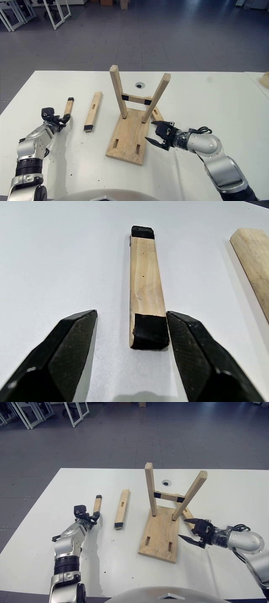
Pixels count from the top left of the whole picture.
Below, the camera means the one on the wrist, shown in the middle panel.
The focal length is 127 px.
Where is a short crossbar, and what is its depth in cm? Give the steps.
Position in the image: (145, 285)
Endpoints: (129, 287), (161, 287)
Apparent size = 161 − 129 = 32 px
True size ≈ 2.7 cm
Distance from the camera = focal length × true size / apparent size = 127 × 2.7 / 32 = 10.7 cm
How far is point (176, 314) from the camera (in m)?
0.088
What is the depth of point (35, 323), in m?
0.096
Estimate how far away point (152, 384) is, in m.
0.086
